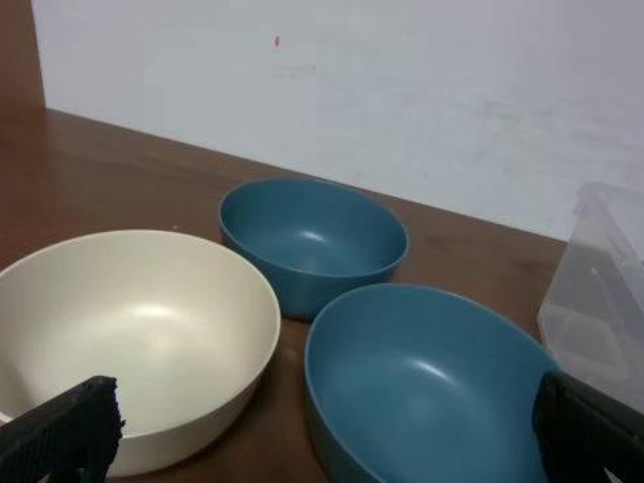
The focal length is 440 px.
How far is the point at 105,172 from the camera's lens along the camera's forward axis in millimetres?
522

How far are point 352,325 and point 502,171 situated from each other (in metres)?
0.367

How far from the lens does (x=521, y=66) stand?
498 millimetres

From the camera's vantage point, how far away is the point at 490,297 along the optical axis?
0.446 meters

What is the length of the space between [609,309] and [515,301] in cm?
17.5

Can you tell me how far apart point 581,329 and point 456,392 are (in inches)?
4.10

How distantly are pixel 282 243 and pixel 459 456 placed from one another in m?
0.258

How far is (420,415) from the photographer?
300 mm

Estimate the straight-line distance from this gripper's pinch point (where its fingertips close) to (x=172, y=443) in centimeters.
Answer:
14.2

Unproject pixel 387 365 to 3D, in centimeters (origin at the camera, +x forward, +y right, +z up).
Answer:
(32.5, 4.8, -9.3)

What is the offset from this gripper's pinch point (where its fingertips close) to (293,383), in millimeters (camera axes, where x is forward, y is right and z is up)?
(211, -19, -66)

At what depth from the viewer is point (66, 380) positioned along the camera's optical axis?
0.271 metres

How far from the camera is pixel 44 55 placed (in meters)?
0.603

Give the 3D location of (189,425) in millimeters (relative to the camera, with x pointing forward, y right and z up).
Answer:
(201, -61, -86)

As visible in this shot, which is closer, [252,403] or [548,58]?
[252,403]

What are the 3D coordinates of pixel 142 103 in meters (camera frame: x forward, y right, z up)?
(0.615, -0.255, 0.195)

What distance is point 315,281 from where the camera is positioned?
1.044ft

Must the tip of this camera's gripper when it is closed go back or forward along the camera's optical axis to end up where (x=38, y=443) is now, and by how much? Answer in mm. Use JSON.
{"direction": "back", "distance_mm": 26}

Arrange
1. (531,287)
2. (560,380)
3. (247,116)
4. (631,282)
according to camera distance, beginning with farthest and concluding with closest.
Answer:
(247,116), (531,287), (631,282), (560,380)

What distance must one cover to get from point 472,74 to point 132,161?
1.430ft

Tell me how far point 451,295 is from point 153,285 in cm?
22.0

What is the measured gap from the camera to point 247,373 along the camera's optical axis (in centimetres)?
28.0

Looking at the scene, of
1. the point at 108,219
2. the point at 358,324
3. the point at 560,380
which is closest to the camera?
the point at 560,380

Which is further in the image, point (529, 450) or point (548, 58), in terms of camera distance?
point (548, 58)

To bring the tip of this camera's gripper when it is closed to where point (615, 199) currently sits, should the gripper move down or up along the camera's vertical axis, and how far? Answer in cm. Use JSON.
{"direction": "up", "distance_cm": 7.1}

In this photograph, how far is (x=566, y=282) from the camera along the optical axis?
0.372 meters

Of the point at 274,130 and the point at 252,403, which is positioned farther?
the point at 274,130
